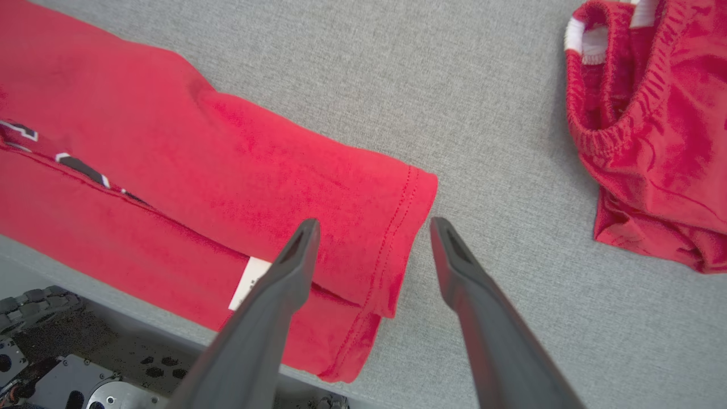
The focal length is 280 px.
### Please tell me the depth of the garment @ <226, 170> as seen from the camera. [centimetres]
It's about 15 centimetres away.

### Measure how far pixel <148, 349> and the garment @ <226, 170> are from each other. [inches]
The distance is about 23 inches.

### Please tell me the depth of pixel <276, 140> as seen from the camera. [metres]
Estimated at 0.15 metres.

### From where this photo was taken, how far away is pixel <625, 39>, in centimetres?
The camera is 17 centimetres from pixel <625, 39>.

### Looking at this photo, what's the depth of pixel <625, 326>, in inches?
It's roughly 7 inches from the lens.

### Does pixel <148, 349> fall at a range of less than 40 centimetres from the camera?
No.

